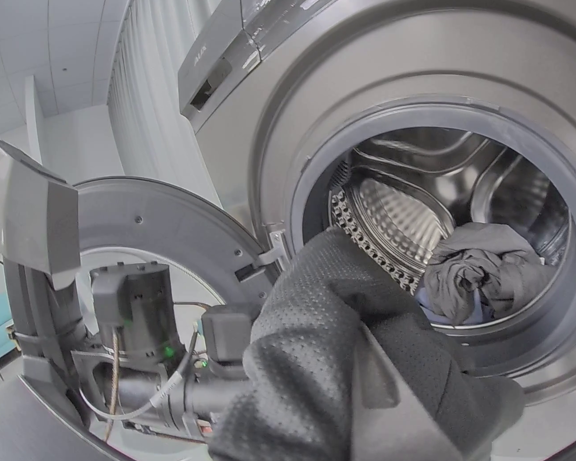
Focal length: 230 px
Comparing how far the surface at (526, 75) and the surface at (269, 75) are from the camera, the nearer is the surface at (526, 75).
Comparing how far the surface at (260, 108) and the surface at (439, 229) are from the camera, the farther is the surface at (439, 229).
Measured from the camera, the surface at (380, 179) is 48.6 cm away.
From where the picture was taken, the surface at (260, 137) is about 25.7 cm away.
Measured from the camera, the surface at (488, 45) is 7.8 cm away.
